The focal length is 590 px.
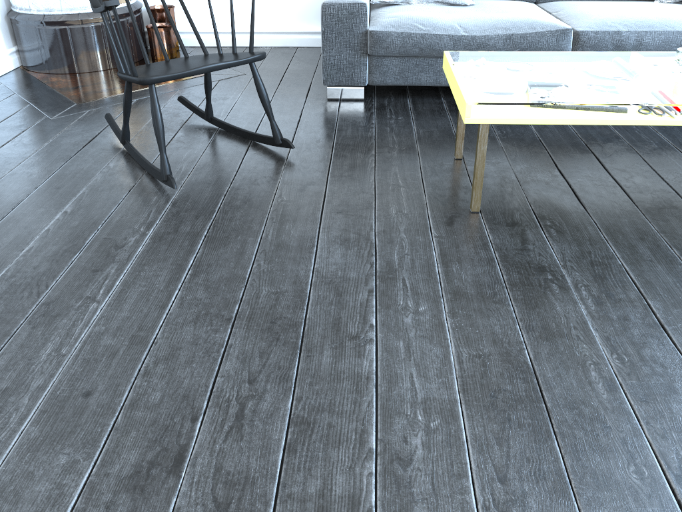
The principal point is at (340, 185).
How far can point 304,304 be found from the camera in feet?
4.91

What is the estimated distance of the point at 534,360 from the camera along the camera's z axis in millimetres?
1310

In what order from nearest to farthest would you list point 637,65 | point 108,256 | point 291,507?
point 291,507
point 108,256
point 637,65

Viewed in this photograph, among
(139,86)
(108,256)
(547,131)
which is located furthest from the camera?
(139,86)

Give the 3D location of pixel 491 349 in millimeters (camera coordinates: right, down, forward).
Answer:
(344, 375, 1345)

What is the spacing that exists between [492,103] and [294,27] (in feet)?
11.1

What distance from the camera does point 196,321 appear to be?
4.74 ft

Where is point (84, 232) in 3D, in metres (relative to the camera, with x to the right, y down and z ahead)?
(-0.80, 0.14, 1.83)

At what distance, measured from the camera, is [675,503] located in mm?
1005

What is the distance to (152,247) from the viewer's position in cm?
175

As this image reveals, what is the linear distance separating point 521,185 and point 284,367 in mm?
1177

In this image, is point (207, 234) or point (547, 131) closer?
point (207, 234)

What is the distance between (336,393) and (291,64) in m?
2.64

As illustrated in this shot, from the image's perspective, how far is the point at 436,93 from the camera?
3.05 meters

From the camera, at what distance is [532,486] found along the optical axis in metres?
1.04

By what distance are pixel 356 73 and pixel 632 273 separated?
5.42 feet

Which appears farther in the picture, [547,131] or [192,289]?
[547,131]

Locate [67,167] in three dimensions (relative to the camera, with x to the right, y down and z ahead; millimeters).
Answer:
(-1053, -71, 2260)

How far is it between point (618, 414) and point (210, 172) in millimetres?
1559

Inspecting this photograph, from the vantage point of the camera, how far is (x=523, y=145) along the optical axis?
2417 mm

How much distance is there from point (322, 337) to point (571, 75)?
9509 mm

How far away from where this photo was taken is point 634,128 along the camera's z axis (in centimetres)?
258

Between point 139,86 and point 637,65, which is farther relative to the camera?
point 637,65
